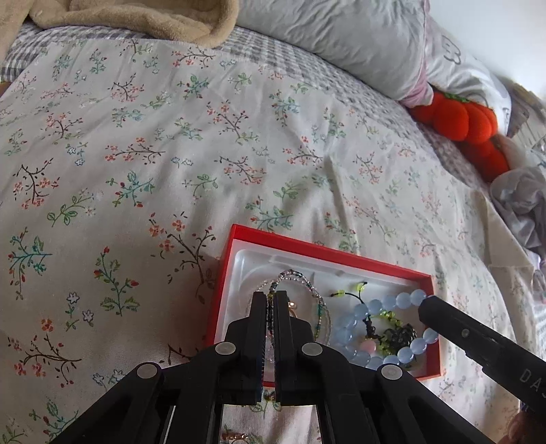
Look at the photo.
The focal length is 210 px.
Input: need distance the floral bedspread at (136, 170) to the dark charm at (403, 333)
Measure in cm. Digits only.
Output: 26.4
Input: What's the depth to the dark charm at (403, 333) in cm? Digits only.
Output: 16.2
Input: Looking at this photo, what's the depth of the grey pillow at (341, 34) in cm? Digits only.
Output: 45.0
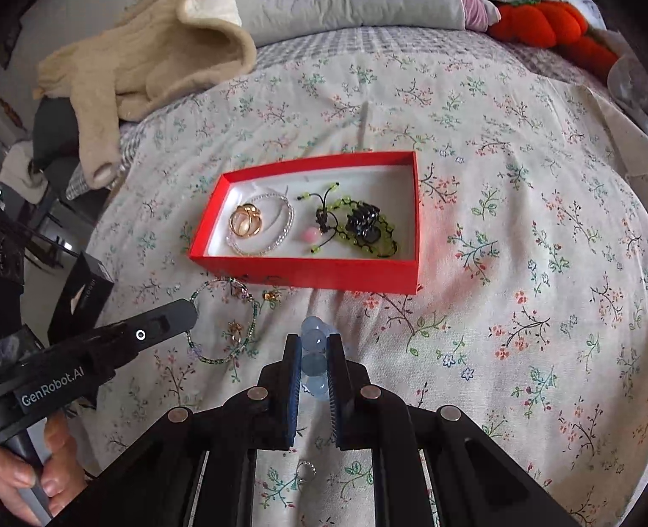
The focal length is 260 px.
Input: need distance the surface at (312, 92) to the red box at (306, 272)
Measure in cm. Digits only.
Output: 32.3
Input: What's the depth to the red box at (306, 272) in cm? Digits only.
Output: 18.3
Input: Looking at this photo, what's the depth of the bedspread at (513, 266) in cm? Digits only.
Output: 16.8
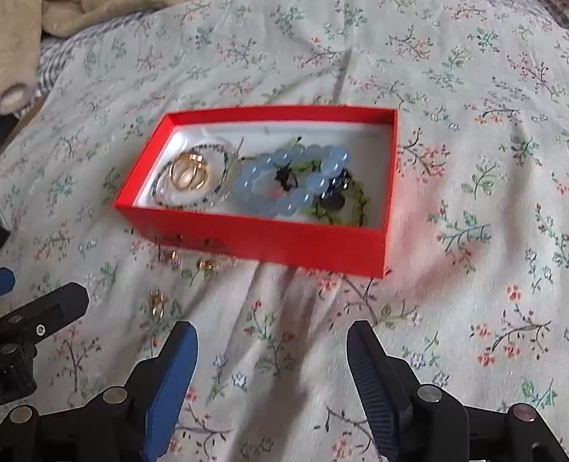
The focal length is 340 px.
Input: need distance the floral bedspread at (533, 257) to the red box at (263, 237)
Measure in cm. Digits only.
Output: 17.9
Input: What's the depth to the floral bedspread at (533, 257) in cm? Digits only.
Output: 18.0
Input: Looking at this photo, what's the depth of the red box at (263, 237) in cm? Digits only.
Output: 19.6
